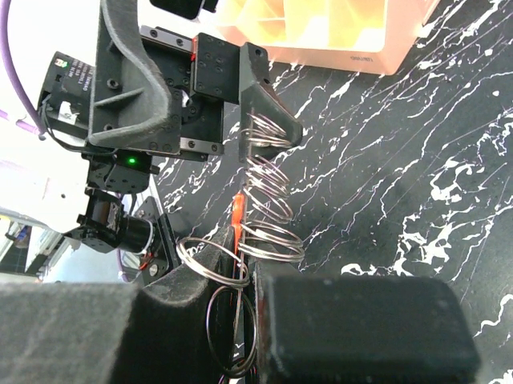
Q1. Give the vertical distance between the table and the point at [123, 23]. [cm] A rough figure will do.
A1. The point at [123, 23] is 26 centimetres above the table.

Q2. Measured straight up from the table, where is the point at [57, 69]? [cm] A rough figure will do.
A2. The point at [57, 69] is 27 centimetres above the table.

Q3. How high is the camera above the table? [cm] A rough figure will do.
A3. The camera is 29 centimetres above the table.

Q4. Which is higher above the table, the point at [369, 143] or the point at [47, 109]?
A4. Of the point at [369, 143] and the point at [47, 109], the point at [47, 109] is higher.

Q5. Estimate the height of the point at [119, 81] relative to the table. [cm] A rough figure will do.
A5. Relative to the table, the height of the point at [119, 81] is 24 centimetres.

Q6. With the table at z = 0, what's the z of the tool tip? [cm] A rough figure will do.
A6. The tool tip's height over the table is 19 centimetres.

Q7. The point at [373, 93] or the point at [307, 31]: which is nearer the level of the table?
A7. Of the point at [373, 93] and the point at [307, 31], the point at [373, 93] is lower.

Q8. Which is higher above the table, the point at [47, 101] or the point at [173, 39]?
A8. The one that's higher is the point at [47, 101].

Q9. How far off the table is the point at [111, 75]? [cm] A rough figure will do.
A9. Relative to the table, the height of the point at [111, 75] is 25 centimetres.

